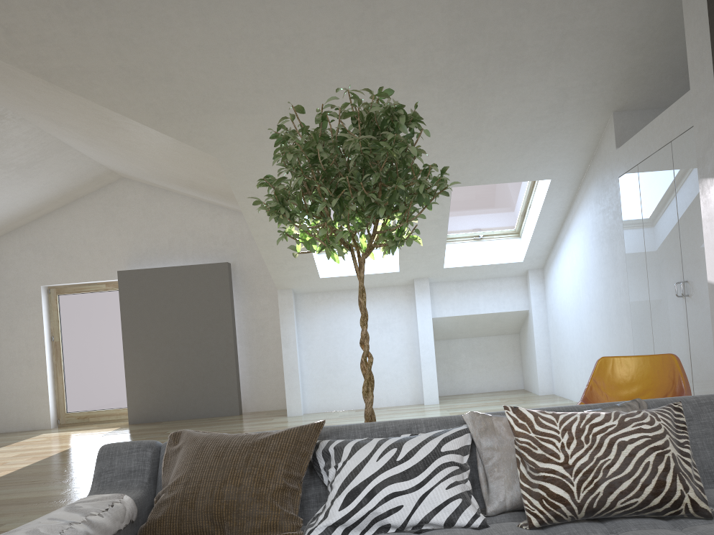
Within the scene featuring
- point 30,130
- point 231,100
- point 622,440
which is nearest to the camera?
point 622,440

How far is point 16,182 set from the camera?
28.6 feet

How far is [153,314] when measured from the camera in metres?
9.48

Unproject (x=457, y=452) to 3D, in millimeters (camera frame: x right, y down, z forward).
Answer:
(321, 593, 1987)

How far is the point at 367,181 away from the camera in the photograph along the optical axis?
2.62 meters

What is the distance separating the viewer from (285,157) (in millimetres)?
2481

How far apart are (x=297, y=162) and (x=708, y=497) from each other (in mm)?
1951

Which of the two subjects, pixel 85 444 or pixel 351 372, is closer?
pixel 85 444

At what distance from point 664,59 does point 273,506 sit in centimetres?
502

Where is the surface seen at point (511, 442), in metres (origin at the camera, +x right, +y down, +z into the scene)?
(0.49, 0.55, 1.97)

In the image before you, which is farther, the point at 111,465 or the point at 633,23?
the point at 633,23

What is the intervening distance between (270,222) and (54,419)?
5278 mm

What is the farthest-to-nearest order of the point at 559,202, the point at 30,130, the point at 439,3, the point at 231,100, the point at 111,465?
the point at 30,130
the point at 559,202
the point at 231,100
the point at 439,3
the point at 111,465

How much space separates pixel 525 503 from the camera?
1758 millimetres

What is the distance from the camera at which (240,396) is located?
9.44 meters

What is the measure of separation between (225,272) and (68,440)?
3.03 metres

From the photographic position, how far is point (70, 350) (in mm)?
10024

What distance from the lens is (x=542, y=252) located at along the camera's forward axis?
8.15 meters

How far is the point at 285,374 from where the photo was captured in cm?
859

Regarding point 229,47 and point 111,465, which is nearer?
point 111,465

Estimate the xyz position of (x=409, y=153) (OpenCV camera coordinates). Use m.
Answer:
(0.21, -0.44, 2.53)

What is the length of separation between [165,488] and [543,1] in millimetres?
4272

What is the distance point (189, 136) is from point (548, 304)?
5.04m
